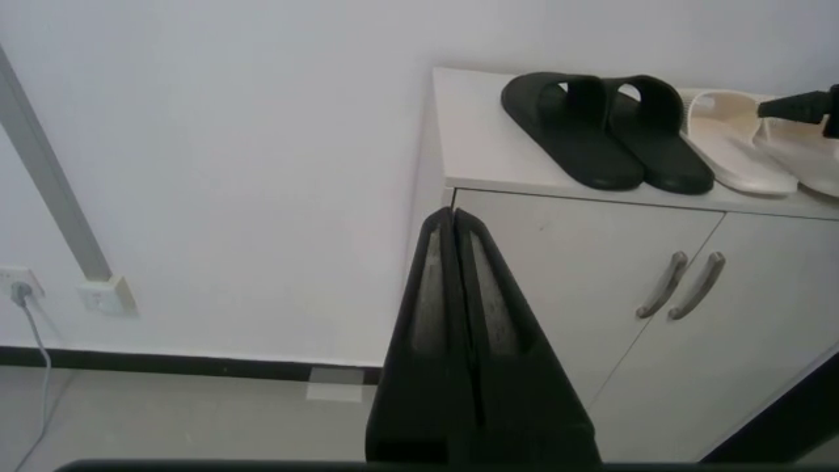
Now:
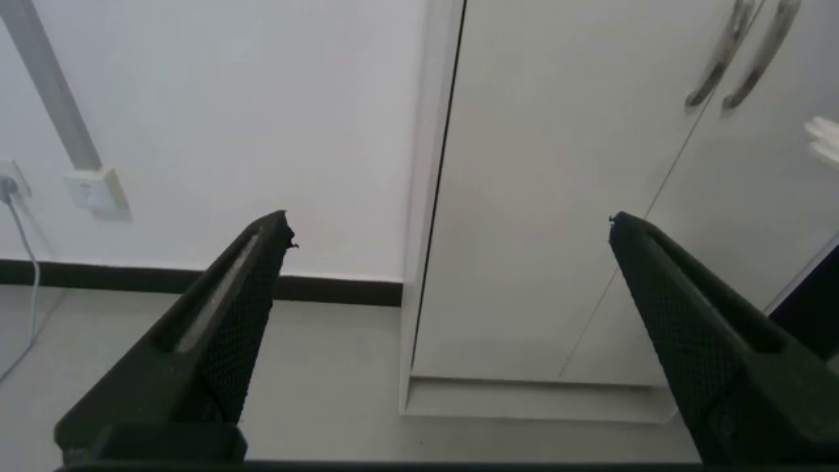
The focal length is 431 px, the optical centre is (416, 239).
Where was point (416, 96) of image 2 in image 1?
[405, 227]
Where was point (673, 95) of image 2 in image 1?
[622, 312]
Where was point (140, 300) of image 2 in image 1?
[146, 381]
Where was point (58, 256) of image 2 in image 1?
[67, 343]
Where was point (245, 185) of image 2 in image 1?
[246, 291]
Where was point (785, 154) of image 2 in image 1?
[722, 344]
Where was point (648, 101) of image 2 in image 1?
[601, 316]
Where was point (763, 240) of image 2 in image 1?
[706, 396]
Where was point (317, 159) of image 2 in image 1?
[313, 273]
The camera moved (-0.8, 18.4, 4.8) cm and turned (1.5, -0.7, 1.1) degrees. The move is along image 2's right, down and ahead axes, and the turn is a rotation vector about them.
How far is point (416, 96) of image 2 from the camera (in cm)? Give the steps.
Same point in image 1: (405, 227)
Lens distortion: small
With the camera's turn undone = (405, 227) rotated by (-1.5, 0.7, -1.1) degrees = (410, 238)
Shift in y = 238 - 96 = 142 px
Pixels from centre = 238 - 239 = -1 px
Depth = (focal length × move down - pixels from centre × move ahead) / shift = (431 × 18.4 - (-1) × 4.8) / 142 = (7930.4 - (-4.8)) / 142 = 7935.2 / 142 = 55.9 cm
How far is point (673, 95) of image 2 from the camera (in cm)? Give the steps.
Same point in image 1: (622, 312)
Lens distortion: small
With the camera's turn undone = (622, 312) rotated by (-1.5, 0.7, -1.1) degrees = (631, 320)
Shift in y = 320 - 95 = 225 px
Pixels from centre = 320 - 239 = 81 px
Depth = (focal length × move down - pixels from centre × move ahead) / shift = (431 × 18.4 - 81 × 4.8) / 225 = (7930.4 - 388.8) / 225 = 7541.6 / 225 = 33.5 cm
